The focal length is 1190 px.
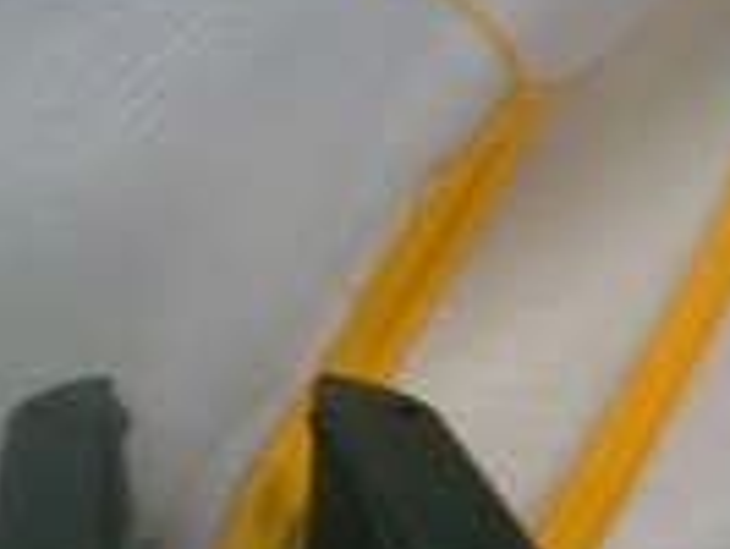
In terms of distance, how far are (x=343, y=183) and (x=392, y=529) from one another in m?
0.069

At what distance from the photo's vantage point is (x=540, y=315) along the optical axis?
5.87 inches

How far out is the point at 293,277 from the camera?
0.451 feet

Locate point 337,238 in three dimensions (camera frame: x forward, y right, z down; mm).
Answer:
(144, -4, -4)

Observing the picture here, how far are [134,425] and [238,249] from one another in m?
0.027

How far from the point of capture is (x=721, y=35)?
7.50 inches

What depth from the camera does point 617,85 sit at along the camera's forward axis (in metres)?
0.180

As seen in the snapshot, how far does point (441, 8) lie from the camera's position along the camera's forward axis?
16.0 centimetres

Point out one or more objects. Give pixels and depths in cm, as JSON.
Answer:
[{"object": "orange zipper tape", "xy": [430, 266], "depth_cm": 15.0}]

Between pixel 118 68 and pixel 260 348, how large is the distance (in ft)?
0.121

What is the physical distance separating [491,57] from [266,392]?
0.195ft

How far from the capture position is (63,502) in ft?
0.280

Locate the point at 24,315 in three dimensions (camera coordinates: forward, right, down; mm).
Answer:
(120, -35, 4)

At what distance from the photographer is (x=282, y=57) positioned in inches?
5.85

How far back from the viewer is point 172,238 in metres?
0.131
